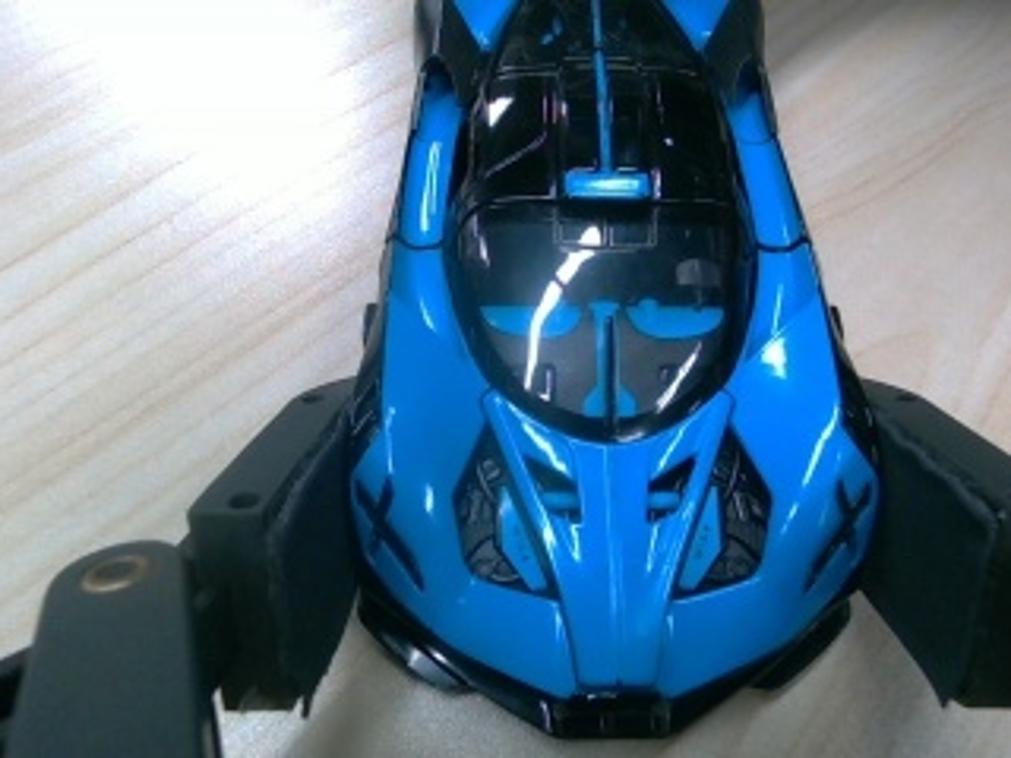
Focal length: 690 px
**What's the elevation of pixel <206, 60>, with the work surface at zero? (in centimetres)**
0.0 cm

